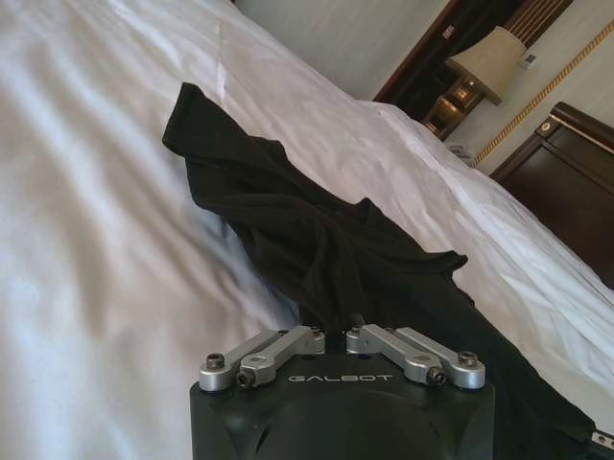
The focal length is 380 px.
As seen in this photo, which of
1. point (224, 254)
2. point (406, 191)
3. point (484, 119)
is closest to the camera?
point (224, 254)

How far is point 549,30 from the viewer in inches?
91.55

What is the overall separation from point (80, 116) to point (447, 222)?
0.716 meters

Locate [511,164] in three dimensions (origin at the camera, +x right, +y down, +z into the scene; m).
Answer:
(1.151, -0.402, 2.136)

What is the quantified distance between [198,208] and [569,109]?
229.0 centimetres

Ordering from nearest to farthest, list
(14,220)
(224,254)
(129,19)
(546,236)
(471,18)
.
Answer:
(14,220) → (224,254) → (129,19) → (546,236) → (471,18)

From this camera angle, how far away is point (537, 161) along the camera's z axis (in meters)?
2.054

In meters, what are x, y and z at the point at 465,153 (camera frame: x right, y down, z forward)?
(0.949, -0.493, 2.285)

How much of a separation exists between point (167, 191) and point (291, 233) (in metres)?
0.103

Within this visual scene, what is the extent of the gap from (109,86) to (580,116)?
7.399 ft

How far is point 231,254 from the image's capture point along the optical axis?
0.913 ft

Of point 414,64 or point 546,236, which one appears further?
point 414,64

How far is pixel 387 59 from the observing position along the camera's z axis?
3450mm

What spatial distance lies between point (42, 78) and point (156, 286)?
0.728ft

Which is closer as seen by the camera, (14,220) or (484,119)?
(14,220)

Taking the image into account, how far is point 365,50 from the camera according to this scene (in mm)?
3348

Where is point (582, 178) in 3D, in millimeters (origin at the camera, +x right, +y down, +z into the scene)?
(1380, -284, 1892)

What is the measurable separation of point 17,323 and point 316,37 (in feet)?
11.440

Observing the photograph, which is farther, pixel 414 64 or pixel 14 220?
pixel 414 64

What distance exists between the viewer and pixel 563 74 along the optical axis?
2149mm

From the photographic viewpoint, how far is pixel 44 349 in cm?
15.9

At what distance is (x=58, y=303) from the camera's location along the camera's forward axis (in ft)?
0.577

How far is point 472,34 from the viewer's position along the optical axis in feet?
10.435
